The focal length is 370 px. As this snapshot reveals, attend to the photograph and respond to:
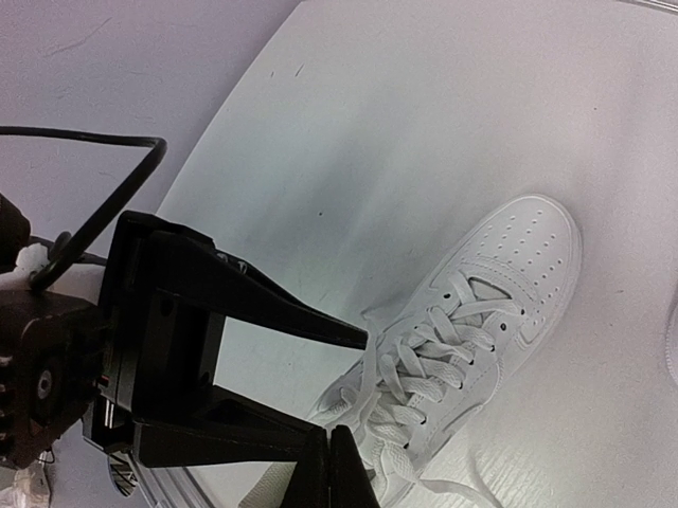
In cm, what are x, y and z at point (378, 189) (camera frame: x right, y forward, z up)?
(4.5, 34.1, 6.2)

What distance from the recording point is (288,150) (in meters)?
0.43

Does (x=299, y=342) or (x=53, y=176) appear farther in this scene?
(x=53, y=176)

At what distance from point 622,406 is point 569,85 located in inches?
10.78

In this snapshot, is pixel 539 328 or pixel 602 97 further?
pixel 602 97

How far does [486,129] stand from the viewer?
0.975ft

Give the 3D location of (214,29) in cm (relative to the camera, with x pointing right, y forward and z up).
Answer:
(-20.9, 54.5, 40.4)

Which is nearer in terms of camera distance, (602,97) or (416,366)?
(416,366)

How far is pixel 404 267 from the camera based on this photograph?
299mm

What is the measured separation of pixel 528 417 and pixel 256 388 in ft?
0.81

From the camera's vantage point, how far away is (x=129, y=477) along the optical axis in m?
0.39

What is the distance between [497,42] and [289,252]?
0.32m

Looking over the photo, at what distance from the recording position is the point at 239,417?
14.9cm

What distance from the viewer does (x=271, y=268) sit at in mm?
381

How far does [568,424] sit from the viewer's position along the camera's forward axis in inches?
7.48

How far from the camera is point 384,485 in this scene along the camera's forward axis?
155 millimetres

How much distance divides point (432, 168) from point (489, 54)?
0.15 metres

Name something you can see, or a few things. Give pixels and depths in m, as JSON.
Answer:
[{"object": "laced shoe", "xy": [498, 297], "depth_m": 0.183}]
